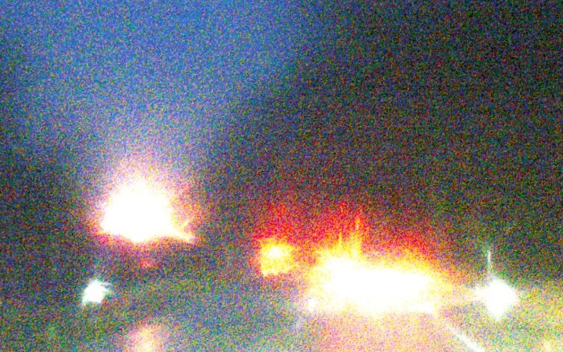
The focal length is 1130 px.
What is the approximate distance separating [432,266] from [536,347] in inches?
376

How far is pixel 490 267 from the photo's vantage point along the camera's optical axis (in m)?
24.9

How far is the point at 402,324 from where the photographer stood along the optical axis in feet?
86.4

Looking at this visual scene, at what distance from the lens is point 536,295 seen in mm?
27256

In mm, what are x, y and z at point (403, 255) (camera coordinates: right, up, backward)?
(2882, -1772, -26474)

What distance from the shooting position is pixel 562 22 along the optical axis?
26722 millimetres

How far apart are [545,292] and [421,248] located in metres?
4.04

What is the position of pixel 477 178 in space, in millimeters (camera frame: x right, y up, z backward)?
(9427, -93, -53816)

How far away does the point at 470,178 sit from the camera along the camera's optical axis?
54299 mm

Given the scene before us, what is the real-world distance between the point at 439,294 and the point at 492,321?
7.50 ft

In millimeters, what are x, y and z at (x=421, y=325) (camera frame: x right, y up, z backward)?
(3292, -3365, -26302)

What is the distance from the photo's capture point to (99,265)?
2624 centimetres

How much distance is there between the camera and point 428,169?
61.7 metres

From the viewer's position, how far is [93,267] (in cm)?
2619

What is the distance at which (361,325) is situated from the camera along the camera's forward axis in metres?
26.5
